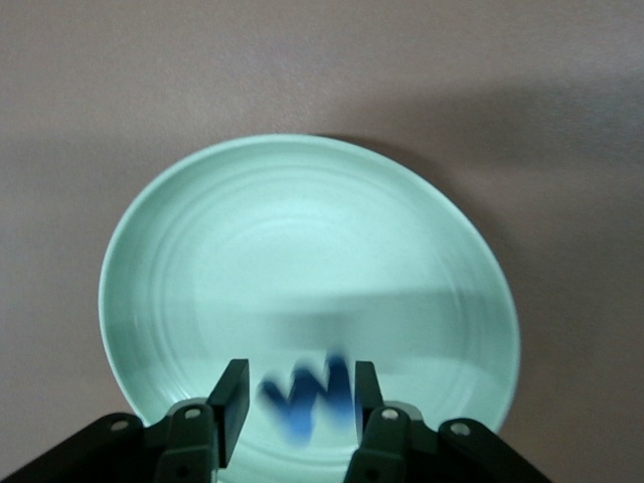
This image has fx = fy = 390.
Work out how far the mint green plate seen at (301, 252) is from the camera's viewpoint. (in centimeters) Answer: 19.0 centimetres
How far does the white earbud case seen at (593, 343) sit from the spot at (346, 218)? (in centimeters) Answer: not in view
